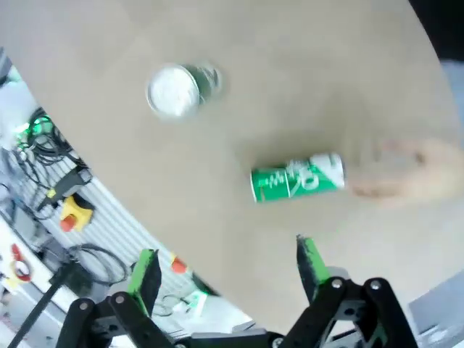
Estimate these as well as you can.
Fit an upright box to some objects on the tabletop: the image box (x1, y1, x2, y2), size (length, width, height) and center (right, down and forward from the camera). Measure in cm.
green soda can: [251, 154, 344, 202]; [12.9, 4.5, 5.1]; [9.3, 0.0, 36.6] cm

